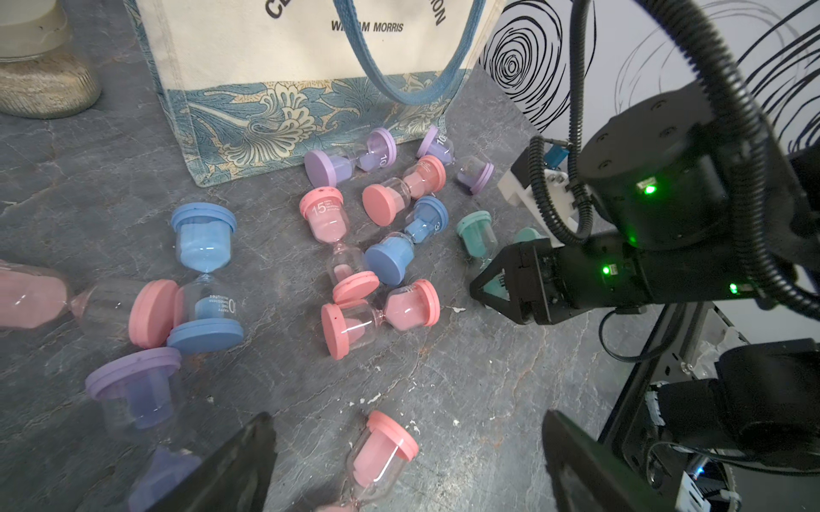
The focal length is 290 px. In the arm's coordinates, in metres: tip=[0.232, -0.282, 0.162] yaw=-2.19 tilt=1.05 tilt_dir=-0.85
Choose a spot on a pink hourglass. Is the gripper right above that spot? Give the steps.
Pink hourglass: at (382, 457)
Spot straight below the gripper: (329, 432)
Gap right in the image ≈ 0.033 m
Gap up in the image ≈ -0.014 m
Image right, in the arm's axes = (cos(yaw), sin(yaw)) = (cos(-2.19), sin(-2.19)) = (-0.580, -0.814)
Image up, in the arm's axes = (-sin(yaw), cos(yaw)) = (0.814, -0.580)
Move = gap right * image right + gap up * image up = 0.033 * (-0.580, -0.814) + (-0.014) * (0.814, -0.580) = (-0.031, -0.019) m
Target = tip + move = (0.232, -0.282) + (-0.031, -0.019) = (0.201, -0.301) m
Distance to move = sqrt((-0.031)^2 + (-0.019)^2) = 0.036 m
Lined up (within 0.02 m)? 0.036 >= 0.02, so no
